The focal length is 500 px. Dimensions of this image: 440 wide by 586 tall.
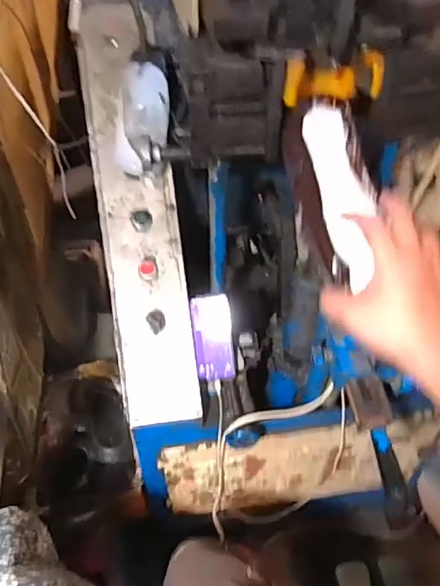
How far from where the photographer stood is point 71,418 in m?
1.161

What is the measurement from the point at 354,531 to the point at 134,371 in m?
0.743

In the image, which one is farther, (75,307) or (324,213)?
(75,307)

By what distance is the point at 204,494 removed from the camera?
1.030 m

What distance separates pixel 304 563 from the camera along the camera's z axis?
118.8cm

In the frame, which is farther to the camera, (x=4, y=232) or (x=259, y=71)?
(x=4, y=232)

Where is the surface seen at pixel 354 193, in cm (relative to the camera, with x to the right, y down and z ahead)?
(12.9, -9.4, 50.6)

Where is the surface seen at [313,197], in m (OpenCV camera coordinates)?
(0.089, -0.089, 0.504)

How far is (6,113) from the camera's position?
948 millimetres

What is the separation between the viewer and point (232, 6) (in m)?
0.620

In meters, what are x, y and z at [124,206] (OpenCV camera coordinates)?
(-0.168, -0.146, 0.899)

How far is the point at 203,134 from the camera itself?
0.692 m

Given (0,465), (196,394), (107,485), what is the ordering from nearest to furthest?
(0,465), (196,394), (107,485)

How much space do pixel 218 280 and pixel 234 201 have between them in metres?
0.272

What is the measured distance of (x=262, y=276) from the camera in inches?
48.74

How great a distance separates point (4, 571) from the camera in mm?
519

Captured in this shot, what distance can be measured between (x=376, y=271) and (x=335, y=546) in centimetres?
99.6

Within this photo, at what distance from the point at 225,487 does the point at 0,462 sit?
47.6 centimetres

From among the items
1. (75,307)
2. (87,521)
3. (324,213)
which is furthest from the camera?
(75,307)

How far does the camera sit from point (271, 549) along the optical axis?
1197 millimetres

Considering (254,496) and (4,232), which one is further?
(254,496)

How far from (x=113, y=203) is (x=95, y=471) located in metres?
0.635

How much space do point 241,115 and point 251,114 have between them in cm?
1.3
